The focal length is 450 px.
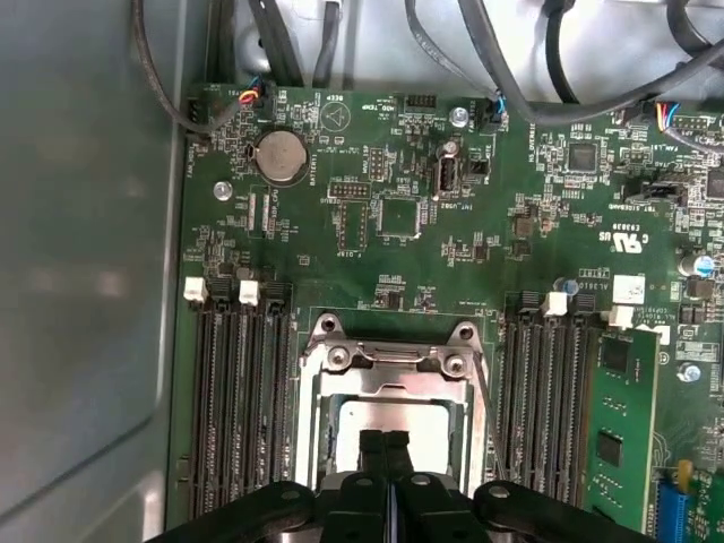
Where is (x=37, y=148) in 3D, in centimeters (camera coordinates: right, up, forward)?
(-7.5, 3.0, 10.4)

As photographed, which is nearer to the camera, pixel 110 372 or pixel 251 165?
pixel 110 372

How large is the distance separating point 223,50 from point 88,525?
188 mm

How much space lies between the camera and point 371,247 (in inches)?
7.21

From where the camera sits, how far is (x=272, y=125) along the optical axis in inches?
7.21

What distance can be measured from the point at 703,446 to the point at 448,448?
0.106m

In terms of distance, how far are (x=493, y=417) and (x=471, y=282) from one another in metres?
0.056

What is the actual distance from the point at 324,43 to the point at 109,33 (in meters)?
0.095

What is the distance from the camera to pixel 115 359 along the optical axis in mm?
144

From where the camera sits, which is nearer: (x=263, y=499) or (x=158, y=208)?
(x=263, y=499)

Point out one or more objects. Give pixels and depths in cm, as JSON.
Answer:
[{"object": "green card", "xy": [617, 430], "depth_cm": 16.2}]

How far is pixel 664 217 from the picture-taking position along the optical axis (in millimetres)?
183

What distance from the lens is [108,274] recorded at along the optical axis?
0.137 m

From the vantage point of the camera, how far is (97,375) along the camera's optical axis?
13.5 cm

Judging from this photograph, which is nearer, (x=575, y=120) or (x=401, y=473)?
(x=401, y=473)

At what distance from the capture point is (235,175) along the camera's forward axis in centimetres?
18.3

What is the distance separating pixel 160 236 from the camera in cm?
17.2

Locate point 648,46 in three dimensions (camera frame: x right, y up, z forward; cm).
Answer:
(12.8, 10.1, 19.6)
